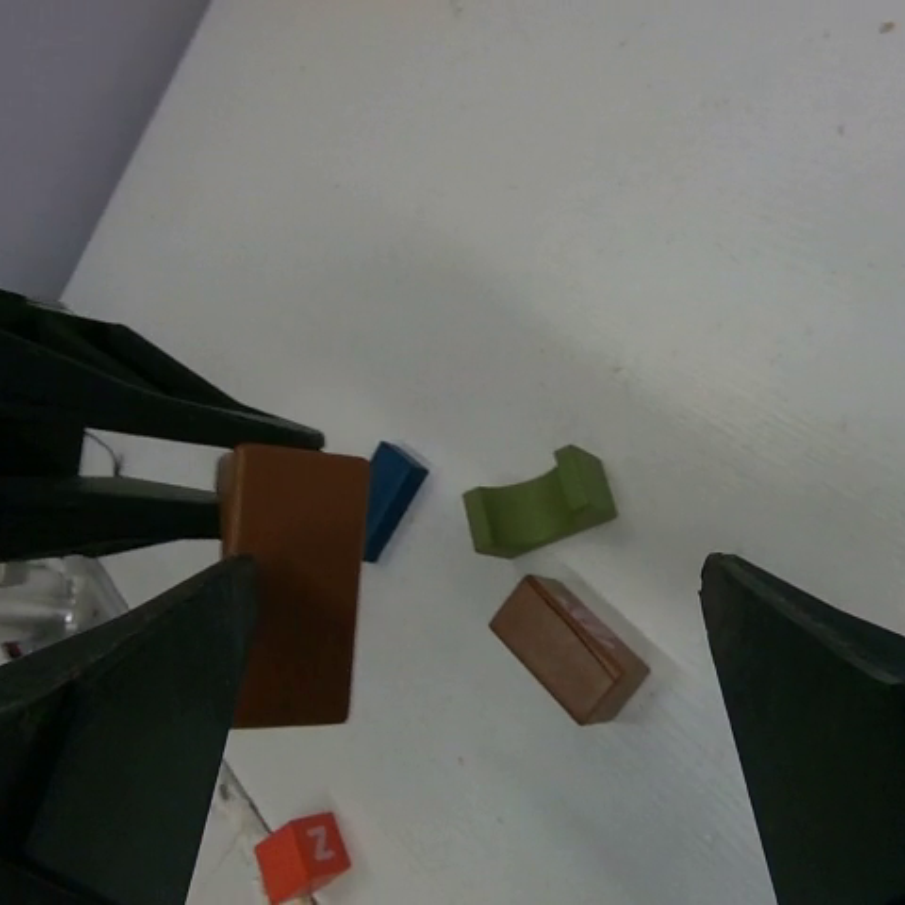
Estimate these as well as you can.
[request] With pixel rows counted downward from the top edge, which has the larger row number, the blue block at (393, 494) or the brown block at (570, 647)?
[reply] The brown block
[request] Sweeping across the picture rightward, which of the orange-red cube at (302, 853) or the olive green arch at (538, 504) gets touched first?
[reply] The orange-red cube
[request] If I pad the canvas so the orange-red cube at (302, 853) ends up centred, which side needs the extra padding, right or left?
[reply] Left
